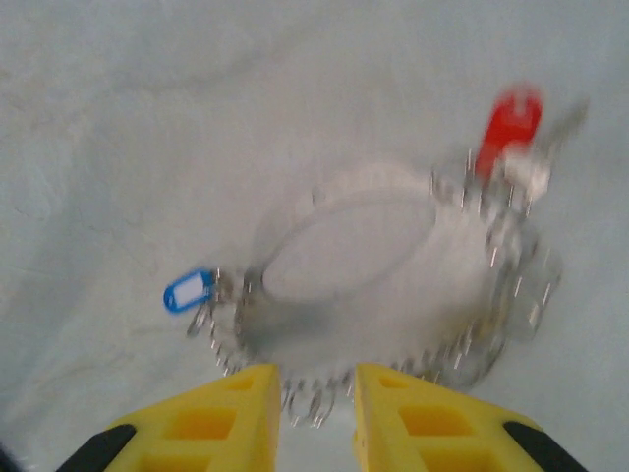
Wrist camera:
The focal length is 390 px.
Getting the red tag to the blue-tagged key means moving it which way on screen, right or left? Left
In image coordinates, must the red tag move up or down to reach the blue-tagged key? Down
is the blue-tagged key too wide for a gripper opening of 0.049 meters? No
